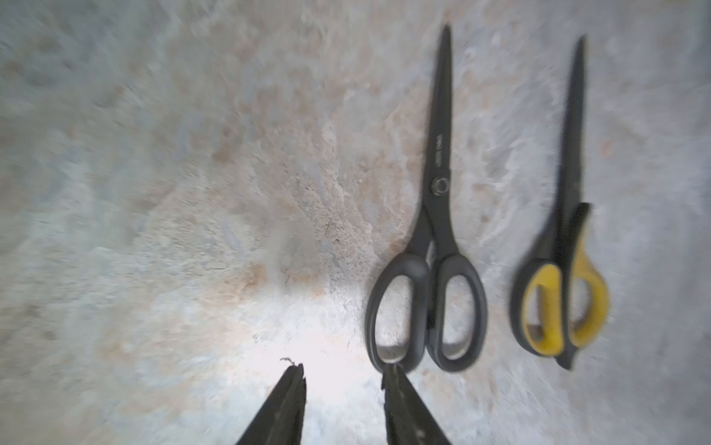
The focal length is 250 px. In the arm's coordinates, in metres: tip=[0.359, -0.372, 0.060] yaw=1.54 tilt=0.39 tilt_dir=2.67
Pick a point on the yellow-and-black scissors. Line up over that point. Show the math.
Yellow-and-black scissors: pixel (559, 263)
Going straight down, the gripper lands at: (334, 325)
Error right in the image ≈ 0.130 m
Error up in the image ≈ 0.028 m
Image right, in the arm's axes = (cos(yaw), sin(yaw)) = (cos(1.54), sin(1.54)) = (0.031, 1.000)
Image up, in the arm's axes = (-sin(yaw), cos(yaw)) = (-1.000, 0.031)
Move = error right · image right + error up · image up = 0.130 · (0.031, 1.000) + 0.028 · (-1.000, 0.031) = (-0.024, 0.131) m
Target = tip + move = (0.359, -0.372) + (-0.024, 0.131) = (0.335, -0.241) m
Length of the move = √((-0.024)² + 0.131²) = 0.133 m
Lined up before the move (within 0.02 m)? 0.133 ≥ 0.02, so no
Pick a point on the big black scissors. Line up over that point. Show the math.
Big black scissors: pixel (433, 227)
Going straight down, the gripper lands at: (334, 325)
Error right in the image ≈ 0.053 m
Error up in the image ≈ 0.048 m
Image right, in the arm's axes = (cos(yaw), sin(yaw)) = (cos(1.54), sin(1.54)) = (0.031, 1.000)
Image up, in the arm's axes = (-sin(yaw), cos(yaw)) = (-1.000, 0.031)
Move = error right · image right + error up · image up = 0.053 · (0.031, 1.000) + 0.048 · (-1.000, 0.031) = (-0.046, 0.054) m
Target = tip + move = (0.359, -0.372) + (-0.046, 0.054) = (0.313, -0.318) m
Length of the move = √((-0.046)² + 0.054²) = 0.071 m
Lined up before the move (within 0.02 m)? 0.071 ≥ 0.02, so no
